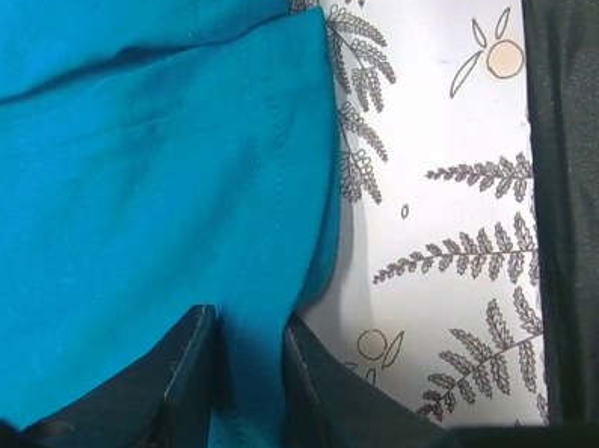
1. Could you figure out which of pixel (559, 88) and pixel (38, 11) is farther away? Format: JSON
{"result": "pixel (38, 11)"}
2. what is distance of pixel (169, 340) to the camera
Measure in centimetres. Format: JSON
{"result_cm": 11.3}
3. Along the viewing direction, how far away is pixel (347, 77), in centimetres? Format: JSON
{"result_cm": 15.0}
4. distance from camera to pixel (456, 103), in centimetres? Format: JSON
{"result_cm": 14.2}
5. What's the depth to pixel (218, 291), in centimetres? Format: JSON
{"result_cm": 15.3}
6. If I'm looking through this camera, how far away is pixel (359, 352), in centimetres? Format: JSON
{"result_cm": 14.7}
